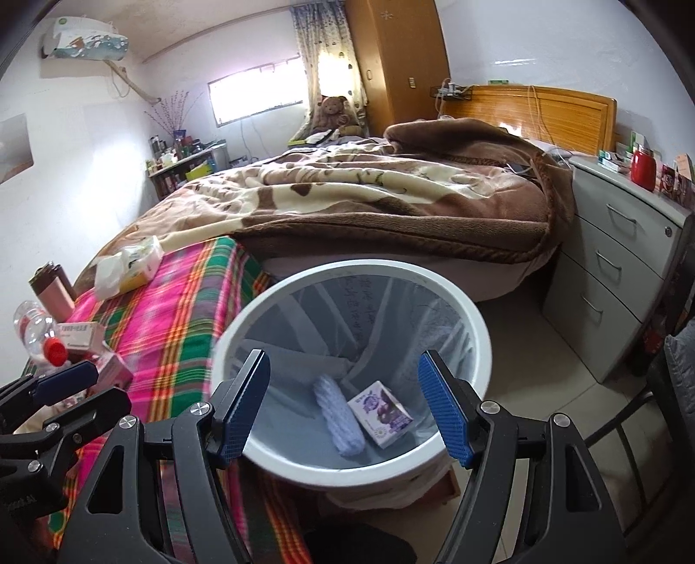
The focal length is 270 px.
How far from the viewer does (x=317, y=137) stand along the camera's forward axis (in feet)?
6.904

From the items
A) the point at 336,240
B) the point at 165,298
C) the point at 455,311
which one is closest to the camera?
the point at 455,311

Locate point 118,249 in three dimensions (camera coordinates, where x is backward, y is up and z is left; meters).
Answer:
(-0.665, 0.130, 0.744)

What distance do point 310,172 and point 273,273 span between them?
1.398 ft

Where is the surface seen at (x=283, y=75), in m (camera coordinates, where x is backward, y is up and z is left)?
(-1.951, 2.065, 0.553)

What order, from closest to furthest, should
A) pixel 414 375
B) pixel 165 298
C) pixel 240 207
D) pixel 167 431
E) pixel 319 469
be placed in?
pixel 167 431 < pixel 319 469 < pixel 414 375 < pixel 165 298 < pixel 240 207

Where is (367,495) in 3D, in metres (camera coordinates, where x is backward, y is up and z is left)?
(-0.156, -0.156, -0.020)

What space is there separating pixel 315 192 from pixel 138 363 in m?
0.575

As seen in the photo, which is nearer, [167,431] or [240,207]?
[167,431]

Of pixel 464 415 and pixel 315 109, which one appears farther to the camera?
pixel 315 109

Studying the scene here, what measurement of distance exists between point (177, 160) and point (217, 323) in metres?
2.538

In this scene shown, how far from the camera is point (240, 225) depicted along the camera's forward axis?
603mm

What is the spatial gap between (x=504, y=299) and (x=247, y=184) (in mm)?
1188

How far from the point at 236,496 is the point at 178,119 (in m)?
3.037

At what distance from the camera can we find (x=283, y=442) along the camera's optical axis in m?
0.200

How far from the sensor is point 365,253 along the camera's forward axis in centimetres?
51.7

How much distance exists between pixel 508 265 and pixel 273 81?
2.643 meters

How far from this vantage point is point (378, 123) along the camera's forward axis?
197.4 centimetres

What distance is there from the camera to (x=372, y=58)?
1.508m

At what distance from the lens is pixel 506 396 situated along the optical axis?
0.609m

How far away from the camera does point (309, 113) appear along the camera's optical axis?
2.082m

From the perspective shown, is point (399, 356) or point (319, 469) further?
point (399, 356)

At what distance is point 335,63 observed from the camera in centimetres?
185.0
